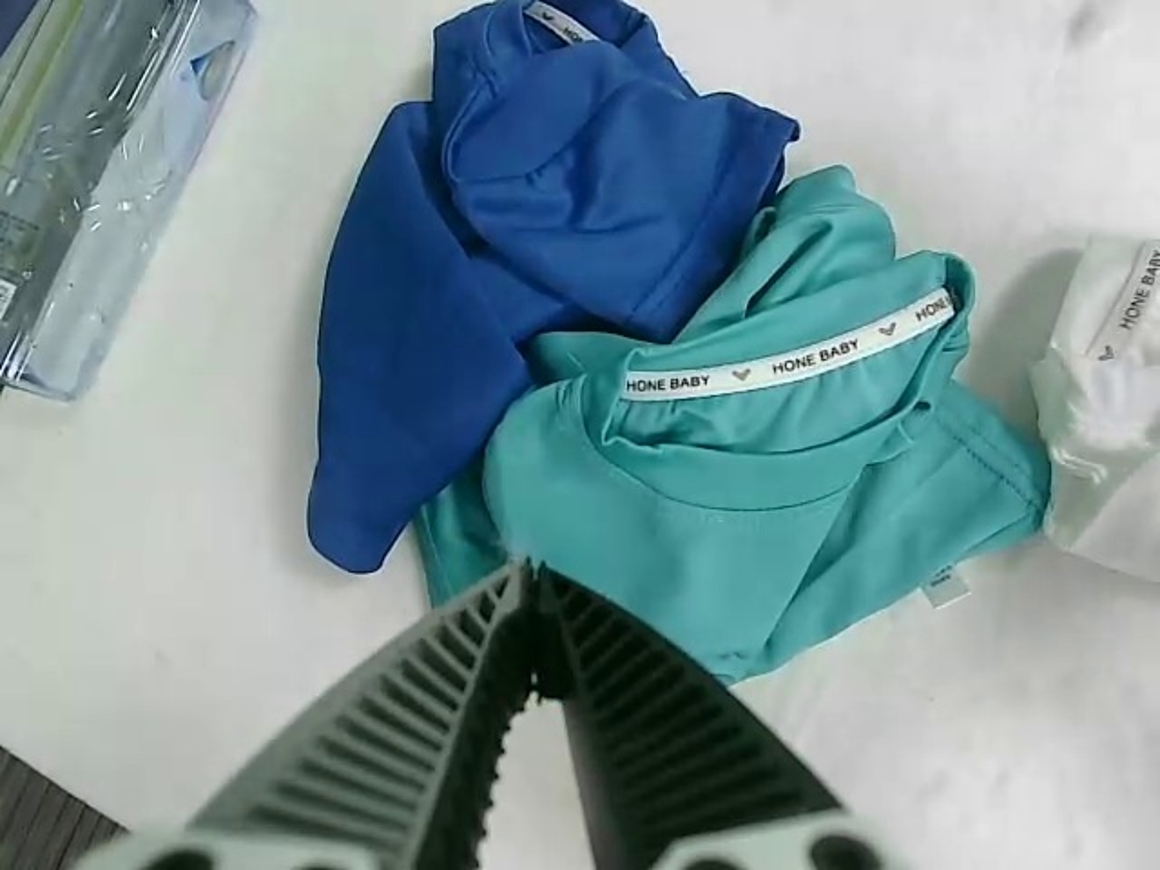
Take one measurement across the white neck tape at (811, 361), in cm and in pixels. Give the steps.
True size ≈ 11.0 cm
Edge pixels: (627, 400), (954, 312)
Apparent size = √((954 - 627)² + (400 - 312)²) = 339 px
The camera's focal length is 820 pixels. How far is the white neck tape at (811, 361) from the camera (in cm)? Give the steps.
Distance from the camera = focal length · true size / apparent size = 820 · 11.0 / 339 = 26.6 cm
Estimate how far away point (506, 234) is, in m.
0.30
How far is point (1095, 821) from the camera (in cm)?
27.0
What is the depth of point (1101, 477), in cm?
28.5
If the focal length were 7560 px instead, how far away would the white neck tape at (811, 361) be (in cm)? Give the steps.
Distance from the camera = focal length · true size / apparent size = 7560 · 11.0 / 339 = 245.3 cm
